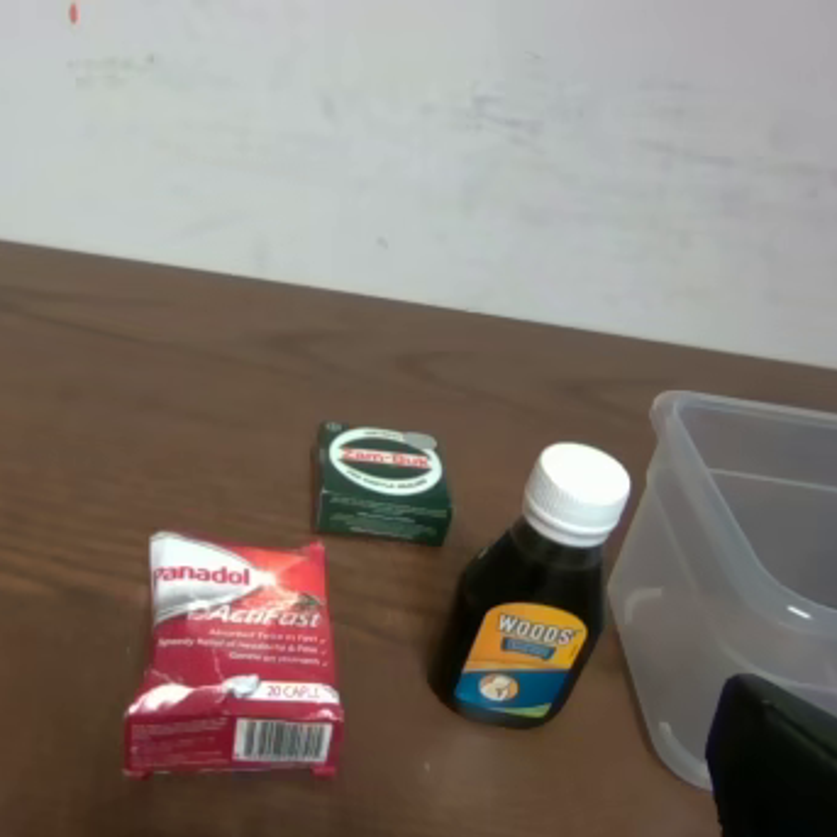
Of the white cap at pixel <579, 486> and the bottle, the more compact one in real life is the white cap.
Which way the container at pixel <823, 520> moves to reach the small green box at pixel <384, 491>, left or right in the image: left.
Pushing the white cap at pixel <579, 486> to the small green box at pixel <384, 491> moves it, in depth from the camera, farther
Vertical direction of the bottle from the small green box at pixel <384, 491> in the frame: down
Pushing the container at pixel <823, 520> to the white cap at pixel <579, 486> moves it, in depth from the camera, closer
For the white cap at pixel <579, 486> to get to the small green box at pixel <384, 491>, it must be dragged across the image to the left.
